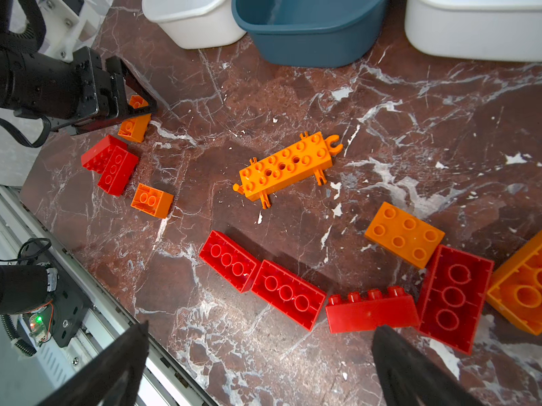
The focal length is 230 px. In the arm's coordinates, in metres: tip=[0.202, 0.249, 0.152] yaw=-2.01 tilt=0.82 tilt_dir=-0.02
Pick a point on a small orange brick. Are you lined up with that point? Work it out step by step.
Small orange brick: at (151, 200)
Spot straight below the gripper: (309, 300)
Gap right in the picture ≈ -0.198 m
Gap up in the picture ≈ 0.108 m
Picture right, in the arm's axes = (cos(yaw), sin(yaw)) = (cos(-2.01), sin(-2.01)) = (-0.425, -0.905)
Picture up, in the arm's axes = (-sin(yaw), cos(yaw)) = (0.905, -0.425)
Move = gap right × picture right + gap up × picture up = -0.198 × (-0.425, -0.905) + 0.108 × (0.905, -0.425) = (0.182, 0.133) m
Goal = tip + move = (0.202, 0.249) + (0.182, 0.133) = (0.384, 0.382) m
Length of the move = √(0.182² + 0.133²) = 0.225 m
Lined up (within 0.02 m)? 0.225 ≥ 0.02, so no
